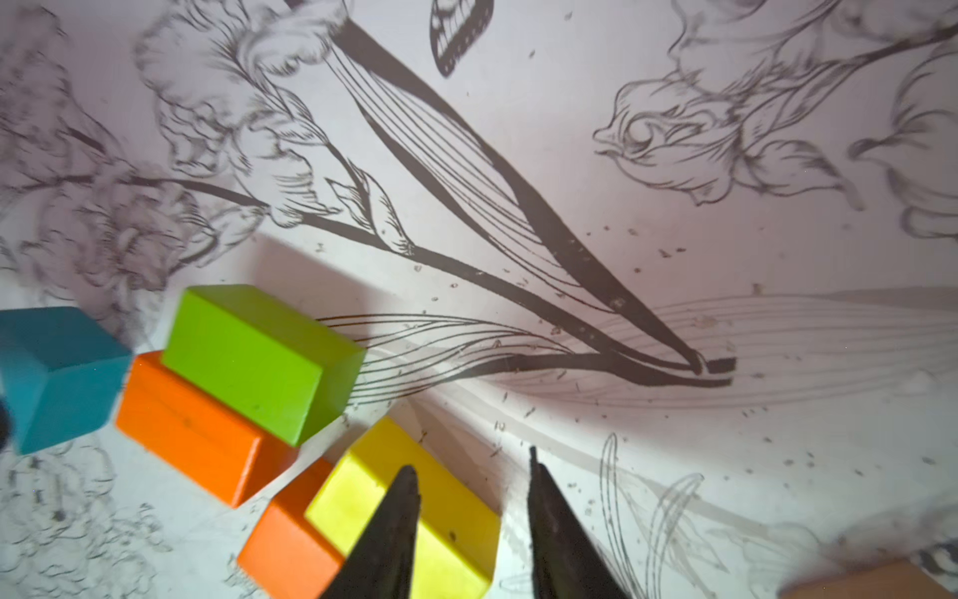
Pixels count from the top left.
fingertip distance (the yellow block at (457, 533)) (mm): 30
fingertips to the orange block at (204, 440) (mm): 99
